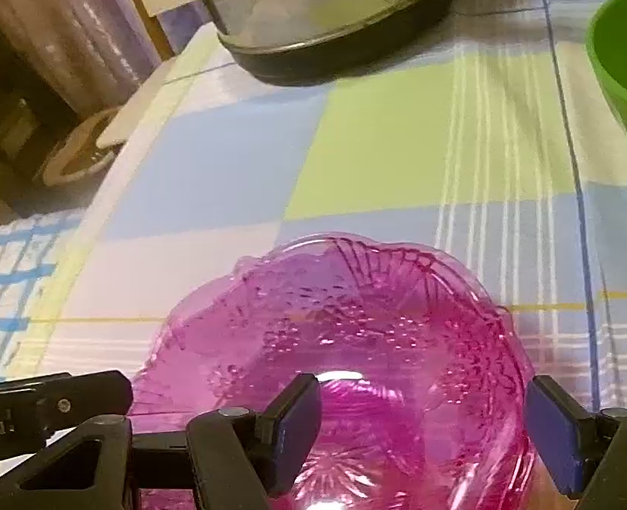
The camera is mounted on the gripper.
Comparing pixel (x=339, y=8) with pixel (x=615, y=290), the nearer to the camera is pixel (x=615, y=290).
As far as I can tell, pixel (x=509, y=138) is 0.319 meters from the camera.
Of pixel (x=493, y=236) and pixel (x=316, y=199), the one farther from the camera is pixel (x=316, y=199).
The distance between the camera and pixel (x=189, y=168) comes out to 0.440 meters.
